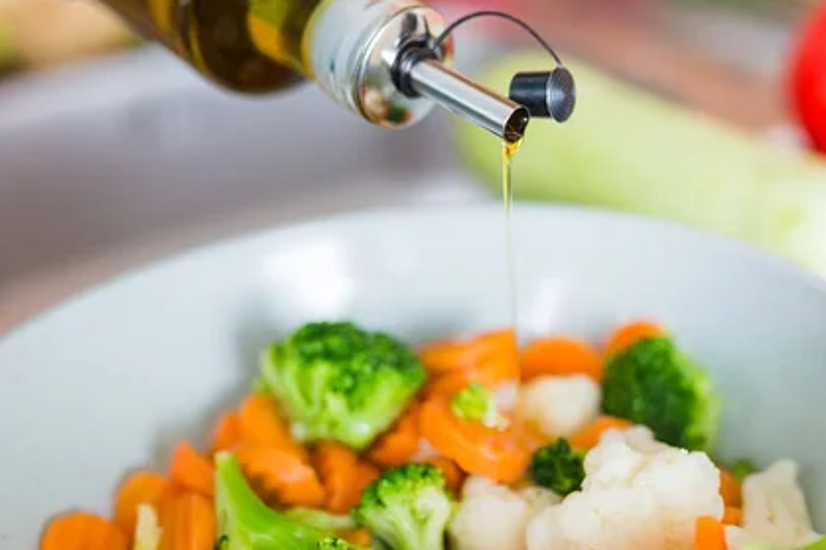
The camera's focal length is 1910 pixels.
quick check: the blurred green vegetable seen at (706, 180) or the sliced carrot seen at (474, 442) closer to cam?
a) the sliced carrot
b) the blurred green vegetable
a

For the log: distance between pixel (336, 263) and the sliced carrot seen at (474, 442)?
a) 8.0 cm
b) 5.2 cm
a

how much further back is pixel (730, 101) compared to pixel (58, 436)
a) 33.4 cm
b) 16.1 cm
a

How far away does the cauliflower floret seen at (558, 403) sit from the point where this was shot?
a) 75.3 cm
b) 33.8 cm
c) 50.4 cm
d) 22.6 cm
c

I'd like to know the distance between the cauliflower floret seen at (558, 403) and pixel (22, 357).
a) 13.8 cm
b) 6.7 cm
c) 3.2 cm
a

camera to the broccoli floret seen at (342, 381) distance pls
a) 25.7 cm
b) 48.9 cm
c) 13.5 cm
b

